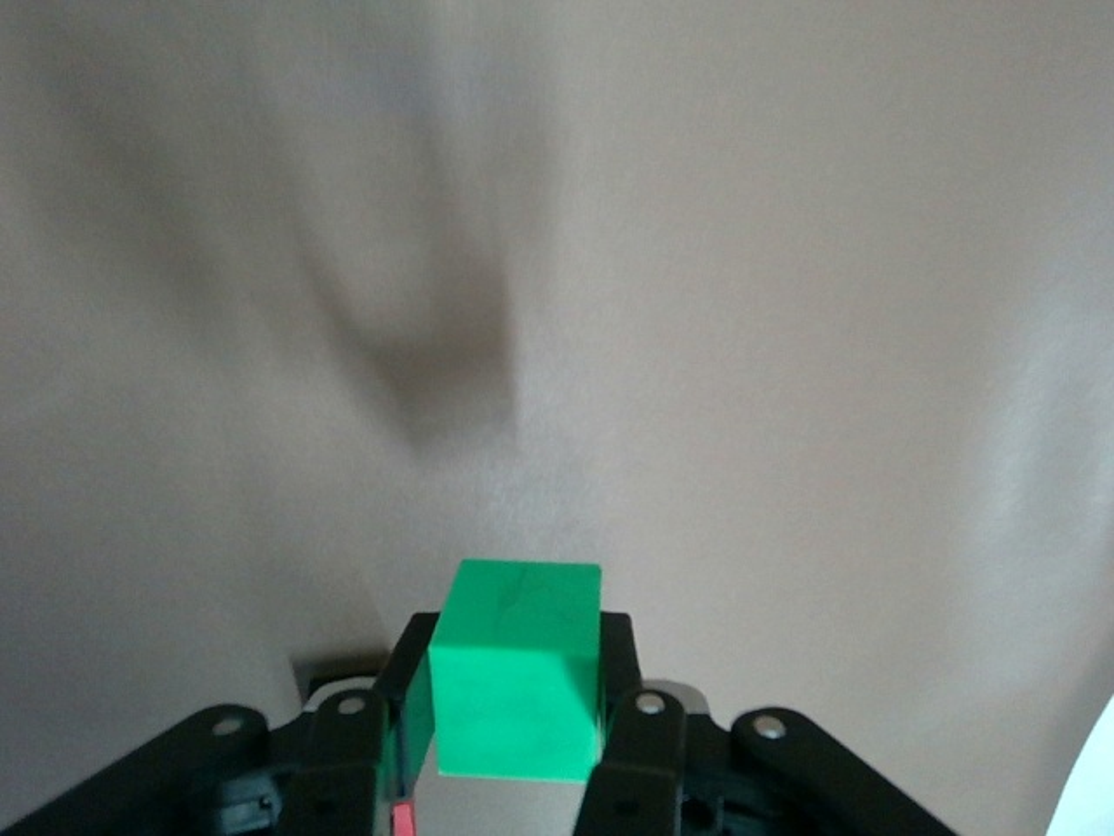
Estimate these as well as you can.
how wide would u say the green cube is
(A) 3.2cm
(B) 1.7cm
(A)
